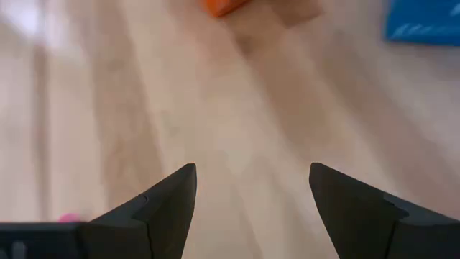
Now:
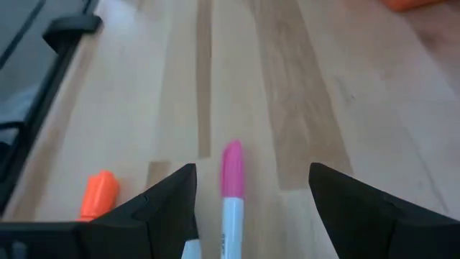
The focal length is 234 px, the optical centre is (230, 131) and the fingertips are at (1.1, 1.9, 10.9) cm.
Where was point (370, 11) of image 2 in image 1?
[194, 22]
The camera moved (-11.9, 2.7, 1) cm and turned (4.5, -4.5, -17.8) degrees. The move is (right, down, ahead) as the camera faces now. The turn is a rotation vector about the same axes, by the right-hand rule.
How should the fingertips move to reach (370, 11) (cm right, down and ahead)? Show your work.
Same point in image 1: (194, 22)
Lens distortion: small
Without the rotation = (194, 22) rotated by (-4.5, 4.5, 17.8) degrees = (244, 41)
Disparity in x = 244 − 370 = -126 px
Pixels from centre = 244 − 230 = 14 px
Depth = (focal length × move right − pixels from centre × move ahead) / disparity = (234 × (-11.9) − 14 × 1) / (-126) = (-2784.6 − 14) / (-126) = -2798.6 / (-126) = 22.2 cm
Right of the camera ≈ 13.5 cm
Down from the camera ≈ -11.6 cm
Offset = (right, down, depth) − fingertips = (13.5, -11.6, 22.2) − (1.1, 1.9, 10.9) = (12.4, -13.5, 11.3) cm
Between the fingers? no
